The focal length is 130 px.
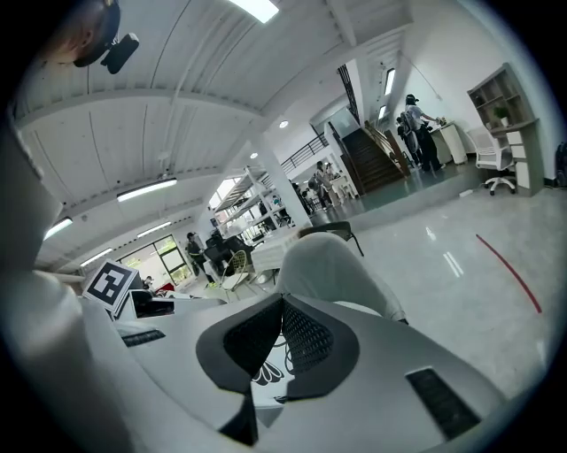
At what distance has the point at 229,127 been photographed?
2105mm

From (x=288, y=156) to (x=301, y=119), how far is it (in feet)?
7.96

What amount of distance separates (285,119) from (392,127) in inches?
201.65

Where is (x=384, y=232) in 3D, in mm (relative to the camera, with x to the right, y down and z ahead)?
(1430, 92, 1661)

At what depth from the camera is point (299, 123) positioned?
6804 mm

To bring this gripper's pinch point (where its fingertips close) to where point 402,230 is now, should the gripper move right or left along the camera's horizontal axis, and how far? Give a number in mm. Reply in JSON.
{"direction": "right", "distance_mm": 1553}

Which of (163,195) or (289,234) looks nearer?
(289,234)

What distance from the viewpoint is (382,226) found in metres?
1.86

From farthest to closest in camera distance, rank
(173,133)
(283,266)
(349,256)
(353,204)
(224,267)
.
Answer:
(353,204)
(224,267)
(173,133)
(283,266)
(349,256)

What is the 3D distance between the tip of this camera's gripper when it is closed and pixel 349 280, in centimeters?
34.3

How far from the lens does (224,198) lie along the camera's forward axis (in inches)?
111.88

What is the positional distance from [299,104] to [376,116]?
3.62 meters

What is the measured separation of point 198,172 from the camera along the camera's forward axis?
9.106 ft

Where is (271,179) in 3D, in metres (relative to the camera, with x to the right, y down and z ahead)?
(-0.243, -0.893, 2.465)

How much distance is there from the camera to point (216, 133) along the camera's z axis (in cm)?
206.4

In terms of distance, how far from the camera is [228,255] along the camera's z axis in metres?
2.47

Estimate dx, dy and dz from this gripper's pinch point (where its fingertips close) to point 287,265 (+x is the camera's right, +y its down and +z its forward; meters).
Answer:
(0.019, 0.099, 0.388)

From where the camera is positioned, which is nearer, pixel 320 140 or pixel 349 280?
pixel 349 280

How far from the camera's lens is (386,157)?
3413 millimetres

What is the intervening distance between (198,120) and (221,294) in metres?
3.24

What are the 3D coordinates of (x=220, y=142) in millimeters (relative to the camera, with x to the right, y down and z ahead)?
(-1341, -1739, 2381)

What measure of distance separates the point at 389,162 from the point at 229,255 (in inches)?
199.02

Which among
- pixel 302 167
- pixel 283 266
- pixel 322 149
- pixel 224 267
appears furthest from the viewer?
pixel 302 167

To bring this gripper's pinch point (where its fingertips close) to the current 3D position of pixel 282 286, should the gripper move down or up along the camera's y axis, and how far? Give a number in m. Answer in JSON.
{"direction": "down", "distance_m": 0.181}

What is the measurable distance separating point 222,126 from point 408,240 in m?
3.32

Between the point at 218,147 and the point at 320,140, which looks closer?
the point at 218,147

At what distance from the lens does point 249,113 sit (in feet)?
5.99
